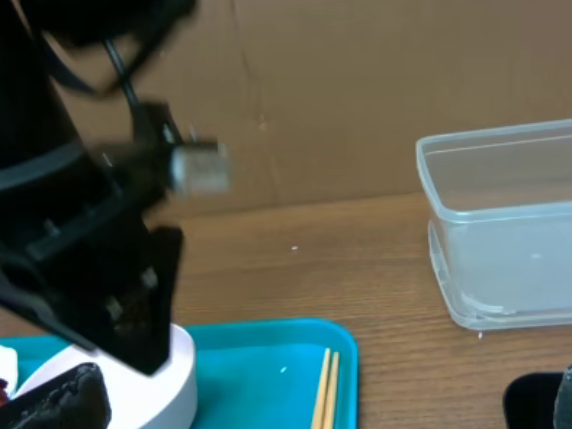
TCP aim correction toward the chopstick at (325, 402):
4 mm to the left, then 177 mm down
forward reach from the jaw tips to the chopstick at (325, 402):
167 mm
